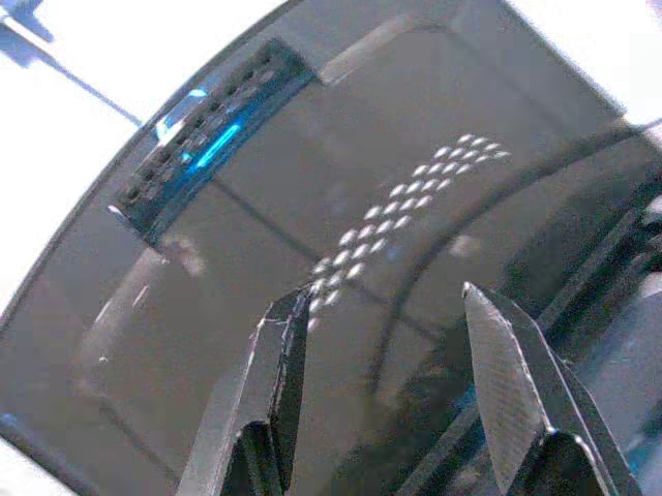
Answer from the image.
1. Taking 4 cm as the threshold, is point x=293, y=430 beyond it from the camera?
yes
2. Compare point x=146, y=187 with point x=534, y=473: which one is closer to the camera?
point x=534, y=473
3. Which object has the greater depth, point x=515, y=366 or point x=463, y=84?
point x=463, y=84
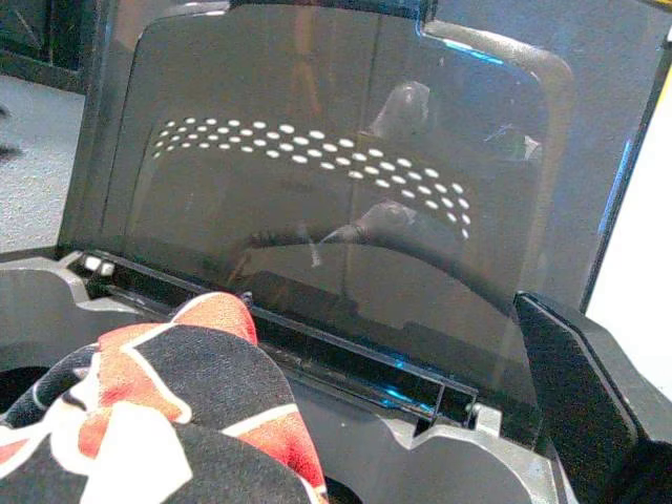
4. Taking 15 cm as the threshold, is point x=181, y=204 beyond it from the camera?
yes
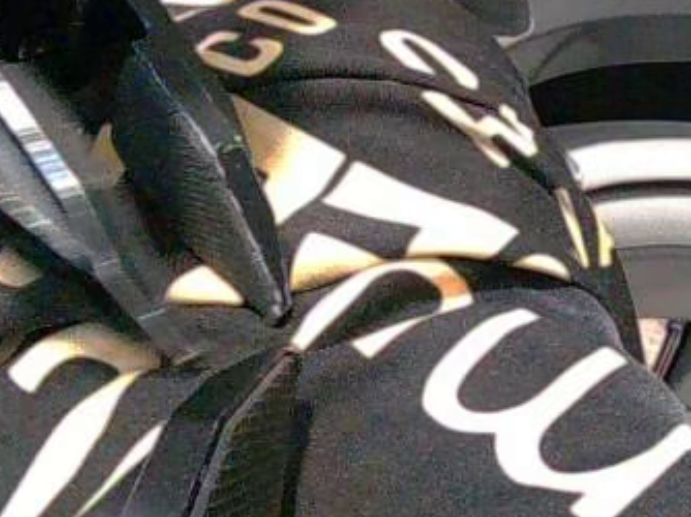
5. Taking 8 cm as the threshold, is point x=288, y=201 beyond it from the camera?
yes
